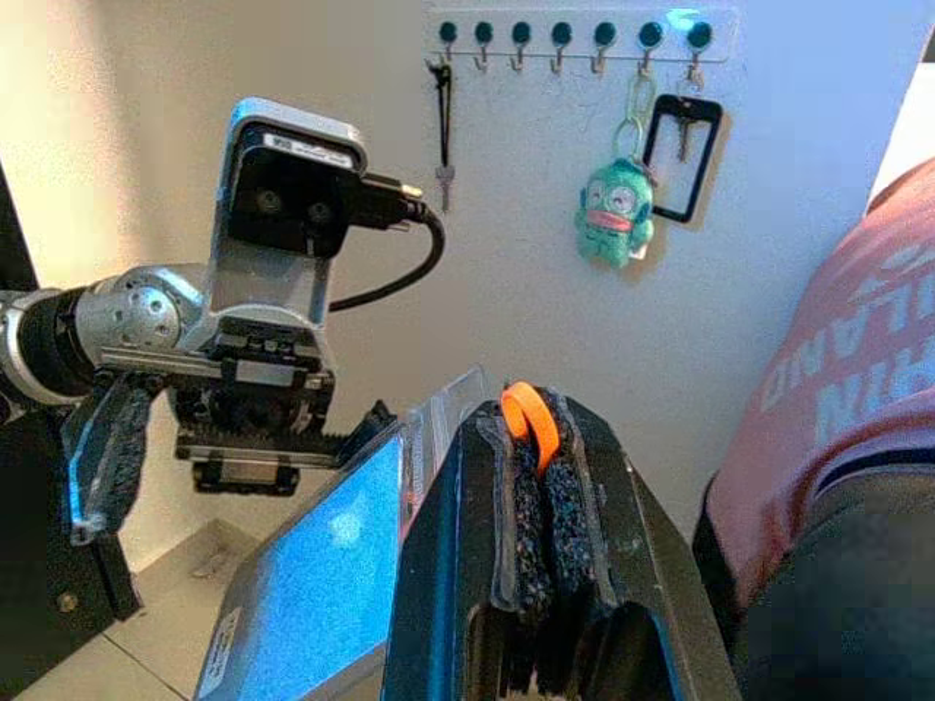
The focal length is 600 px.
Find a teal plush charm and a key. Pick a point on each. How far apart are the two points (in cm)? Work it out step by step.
Teal plush charm: pixel (615, 215), depth: about 54.6 cm
Key: pixel (446, 171), depth: about 65.0 cm
Offset in the image plane: about 17.3 cm
Depth offset = 65.0 - 54.6 = 10.4 cm
Straight-line distance = sqrt(offset in the image plane^2 + depth offset^2) = sqrt(17.3^2 + 10.4^2) = 20.2 cm
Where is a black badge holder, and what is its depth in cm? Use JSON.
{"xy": [690, 110], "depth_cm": 49.8}
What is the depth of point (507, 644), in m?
0.065
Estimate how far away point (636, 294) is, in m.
0.568
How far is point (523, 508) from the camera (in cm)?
7.7
